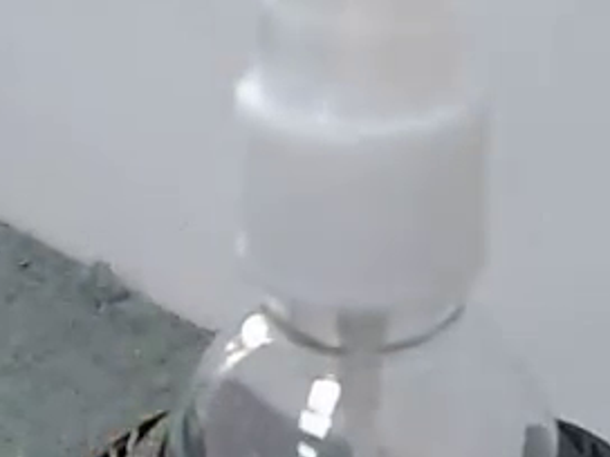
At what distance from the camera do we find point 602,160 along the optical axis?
418mm

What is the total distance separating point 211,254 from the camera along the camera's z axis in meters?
0.557

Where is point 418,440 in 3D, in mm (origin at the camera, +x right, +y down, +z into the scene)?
(12, 22, 106)

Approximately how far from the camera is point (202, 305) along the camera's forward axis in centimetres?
56.9

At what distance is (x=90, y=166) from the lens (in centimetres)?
59.0

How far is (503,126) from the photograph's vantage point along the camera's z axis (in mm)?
439

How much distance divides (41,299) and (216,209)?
0.110m

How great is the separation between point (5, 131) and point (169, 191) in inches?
5.00

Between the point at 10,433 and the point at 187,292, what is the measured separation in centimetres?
13.7

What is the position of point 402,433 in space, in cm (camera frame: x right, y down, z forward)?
(1.0, 2.2, 10.5)

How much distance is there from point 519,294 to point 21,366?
247mm

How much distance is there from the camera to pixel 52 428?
474 millimetres

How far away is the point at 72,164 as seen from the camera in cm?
59.8

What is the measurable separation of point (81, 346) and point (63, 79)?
0.155 m

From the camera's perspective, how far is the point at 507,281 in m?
0.458

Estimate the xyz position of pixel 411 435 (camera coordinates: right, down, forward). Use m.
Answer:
(0.011, 0.022, 0.106)

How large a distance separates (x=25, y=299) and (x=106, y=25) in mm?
155

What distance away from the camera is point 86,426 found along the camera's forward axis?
47.9 centimetres
